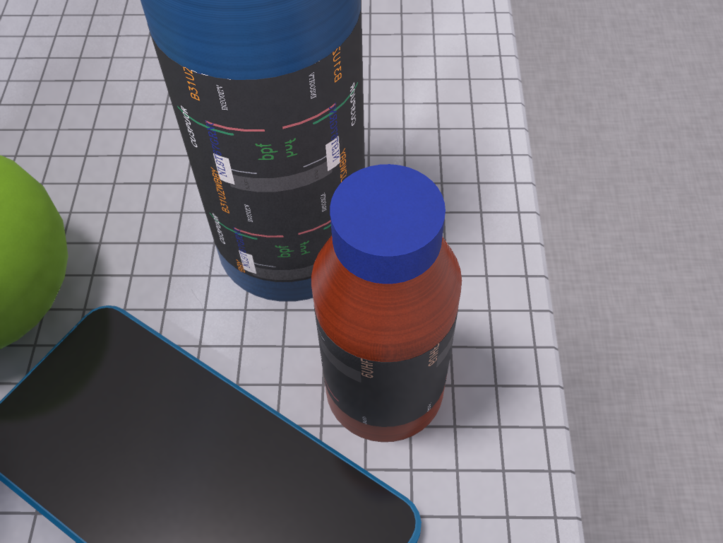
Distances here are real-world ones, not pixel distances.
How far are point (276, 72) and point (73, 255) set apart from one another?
0.159 metres

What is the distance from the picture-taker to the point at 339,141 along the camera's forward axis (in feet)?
0.826

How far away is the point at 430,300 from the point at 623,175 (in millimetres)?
1431

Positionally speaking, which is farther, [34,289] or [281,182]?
[34,289]

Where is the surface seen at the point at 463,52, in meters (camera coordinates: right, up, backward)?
(0.051, 0.110, -0.393)

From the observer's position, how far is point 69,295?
31.9 cm

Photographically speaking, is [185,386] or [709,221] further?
[709,221]

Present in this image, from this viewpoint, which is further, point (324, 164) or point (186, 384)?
point (186, 384)

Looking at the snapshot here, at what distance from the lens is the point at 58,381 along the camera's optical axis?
290 millimetres

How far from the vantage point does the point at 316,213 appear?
27.2 centimetres

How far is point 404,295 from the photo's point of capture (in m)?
0.210

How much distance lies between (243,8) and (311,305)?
143 millimetres

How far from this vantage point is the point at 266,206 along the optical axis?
0.263m

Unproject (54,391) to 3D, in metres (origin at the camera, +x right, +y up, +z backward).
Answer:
(-0.113, -0.044, -0.287)

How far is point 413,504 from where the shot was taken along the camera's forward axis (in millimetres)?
264

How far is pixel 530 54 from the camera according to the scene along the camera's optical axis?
5.685ft

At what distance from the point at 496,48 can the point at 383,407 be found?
21.8cm
